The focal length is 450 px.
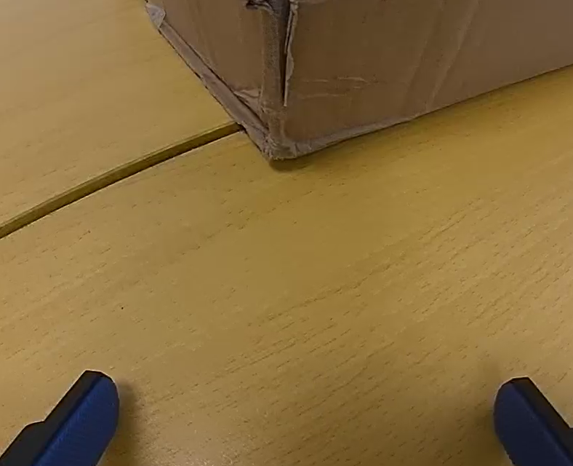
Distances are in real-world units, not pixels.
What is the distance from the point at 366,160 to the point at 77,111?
13.8cm

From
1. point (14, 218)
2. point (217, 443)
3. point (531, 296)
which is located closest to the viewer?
point (217, 443)

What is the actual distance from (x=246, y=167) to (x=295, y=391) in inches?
3.42

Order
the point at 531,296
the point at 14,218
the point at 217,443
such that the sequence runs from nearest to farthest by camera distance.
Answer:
1. the point at 217,443
2. the point at 531,296
3. the point at 14,218

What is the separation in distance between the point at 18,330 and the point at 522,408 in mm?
150

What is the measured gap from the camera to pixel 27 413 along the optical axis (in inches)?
4.38

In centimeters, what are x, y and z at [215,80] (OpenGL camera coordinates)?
(-3.2, 6.8, -18.9)

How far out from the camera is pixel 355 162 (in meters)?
0.17

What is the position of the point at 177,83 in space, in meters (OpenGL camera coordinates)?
(-0.053, 0.072, -0.203)

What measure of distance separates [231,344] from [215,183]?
0.06m

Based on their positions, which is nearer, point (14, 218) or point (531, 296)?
point (531, 296)

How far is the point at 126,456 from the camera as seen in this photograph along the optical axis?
106 millimetres

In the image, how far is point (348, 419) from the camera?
0.368 ft

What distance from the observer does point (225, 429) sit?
111mm

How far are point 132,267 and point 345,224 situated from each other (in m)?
0.07

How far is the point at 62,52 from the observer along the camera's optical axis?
23.5cm

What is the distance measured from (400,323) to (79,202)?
0.12 metres

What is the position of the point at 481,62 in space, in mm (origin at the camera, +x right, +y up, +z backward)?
(86, 76, -175)

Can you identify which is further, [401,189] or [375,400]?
[401,189]

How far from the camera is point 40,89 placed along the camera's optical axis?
0.21 meters

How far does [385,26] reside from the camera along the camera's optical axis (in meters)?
0.14

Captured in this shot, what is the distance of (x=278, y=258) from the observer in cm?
14.4

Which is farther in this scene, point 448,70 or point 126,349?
point 448,70
